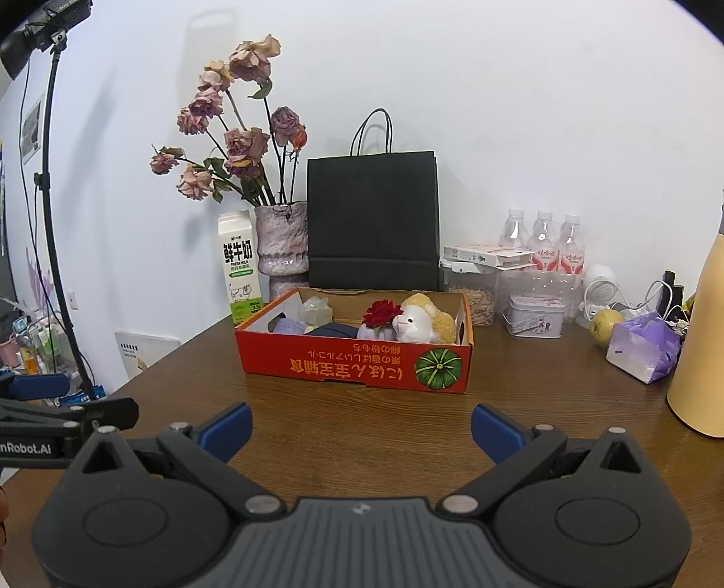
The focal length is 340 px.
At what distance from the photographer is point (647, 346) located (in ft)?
1.231

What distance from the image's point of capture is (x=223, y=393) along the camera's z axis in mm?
436

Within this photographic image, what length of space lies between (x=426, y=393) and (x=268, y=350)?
0.223 m

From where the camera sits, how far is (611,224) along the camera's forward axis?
1.826 ft

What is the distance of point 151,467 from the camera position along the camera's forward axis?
72mm

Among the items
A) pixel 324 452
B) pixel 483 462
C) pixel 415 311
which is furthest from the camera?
pixel 415 311

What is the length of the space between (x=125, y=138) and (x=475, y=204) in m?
1.111

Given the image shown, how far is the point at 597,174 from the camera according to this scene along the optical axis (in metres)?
0.528

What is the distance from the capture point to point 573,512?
47 mm

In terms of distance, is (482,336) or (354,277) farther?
(354,277)

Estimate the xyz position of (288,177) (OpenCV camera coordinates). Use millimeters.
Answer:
(-176, -348, 721)

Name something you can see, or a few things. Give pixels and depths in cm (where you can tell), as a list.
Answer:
- tin (534, 317): 54.9 cm
- white plush sheep (421, 324): 46.3 cm
- pear (607, 321): 47.6 cm
- yellow flask (702, 344)
- purple bag (645, 346): 37.8 cm
- red cardboard box (353, 367): 43.5 cm

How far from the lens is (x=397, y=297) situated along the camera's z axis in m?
0.617

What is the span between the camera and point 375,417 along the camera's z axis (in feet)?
1.258

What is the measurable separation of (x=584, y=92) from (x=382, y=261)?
598mm

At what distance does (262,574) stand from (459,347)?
0.375 metres

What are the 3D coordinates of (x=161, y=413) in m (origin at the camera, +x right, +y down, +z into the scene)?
(-0.274, 0.118, 0.386)
